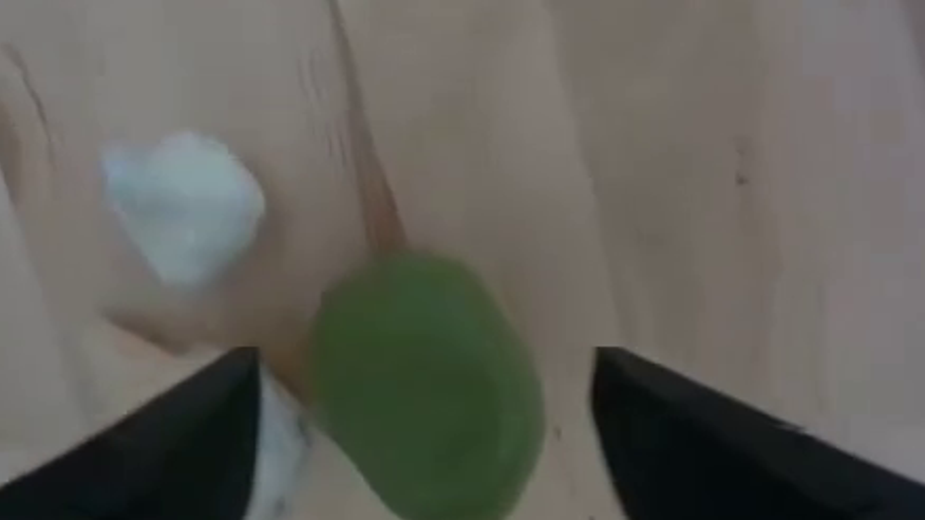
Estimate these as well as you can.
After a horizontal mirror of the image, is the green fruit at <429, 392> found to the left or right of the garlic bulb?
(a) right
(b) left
b
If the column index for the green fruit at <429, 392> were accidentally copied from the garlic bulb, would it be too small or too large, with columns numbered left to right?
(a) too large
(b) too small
b
